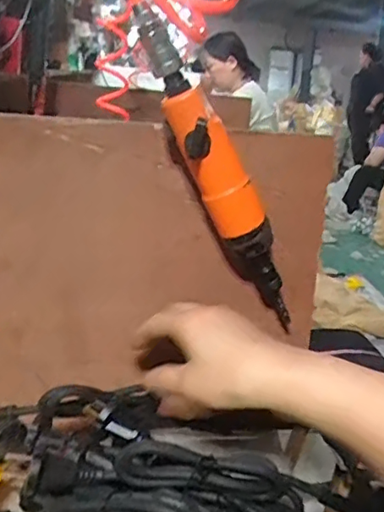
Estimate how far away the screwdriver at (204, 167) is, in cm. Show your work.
Edges: (142, 1), (289, 331)
Real size parallel to the image plane ≈ 27.6 cm
Size in pixels = √((289 - 142)² + (331 - 1)²) = 361 px
Focal length ≈ 570 px
Depth = focal length × real size / size in pixels = 570 × 27.6 / 361 = 43.6 cm
